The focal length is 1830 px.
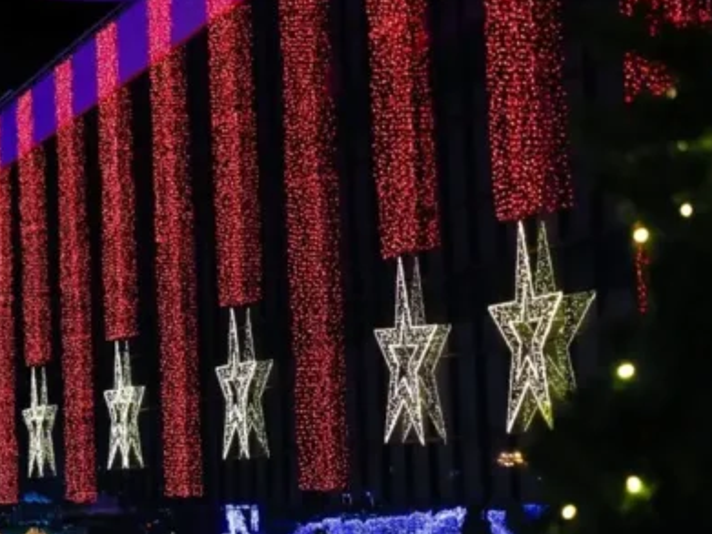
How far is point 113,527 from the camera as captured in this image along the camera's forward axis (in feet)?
125

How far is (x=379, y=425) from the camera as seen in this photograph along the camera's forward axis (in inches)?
1078

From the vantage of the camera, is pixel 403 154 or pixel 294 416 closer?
pixel 403 154

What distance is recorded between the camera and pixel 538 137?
21652 mm

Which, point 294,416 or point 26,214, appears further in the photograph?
point 26,214

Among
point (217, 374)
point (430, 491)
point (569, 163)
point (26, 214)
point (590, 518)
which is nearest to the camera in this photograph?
point (590, 518)

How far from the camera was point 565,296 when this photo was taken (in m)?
21.5

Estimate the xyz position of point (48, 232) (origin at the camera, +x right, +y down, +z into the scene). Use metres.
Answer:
(-7.18, -0.80, 42.49)

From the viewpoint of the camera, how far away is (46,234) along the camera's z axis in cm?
4240

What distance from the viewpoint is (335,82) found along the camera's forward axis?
93.1 ft

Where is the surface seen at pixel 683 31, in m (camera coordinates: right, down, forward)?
(1.11, -0.80, 6.26)

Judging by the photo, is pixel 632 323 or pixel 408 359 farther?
pixel 408 359

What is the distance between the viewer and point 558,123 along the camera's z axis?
21.5 metres

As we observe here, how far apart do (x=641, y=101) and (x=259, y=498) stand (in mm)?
25860

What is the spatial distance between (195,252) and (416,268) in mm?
9147

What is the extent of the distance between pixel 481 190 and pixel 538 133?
276 centimetres

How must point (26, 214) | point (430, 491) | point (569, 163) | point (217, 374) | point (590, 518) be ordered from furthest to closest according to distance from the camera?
point (26, 214) → point (217, 374) → point (430, 491) → point (569, 163) → point (590, 518)

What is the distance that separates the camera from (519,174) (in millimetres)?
21778

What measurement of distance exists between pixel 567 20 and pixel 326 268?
69.7 ft

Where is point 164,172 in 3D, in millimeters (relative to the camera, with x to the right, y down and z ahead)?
(-3559, -1762, 33967)

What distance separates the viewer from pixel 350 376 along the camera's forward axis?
28211 mm

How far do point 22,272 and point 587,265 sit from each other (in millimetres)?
24662

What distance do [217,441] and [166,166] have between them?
17.0 feet
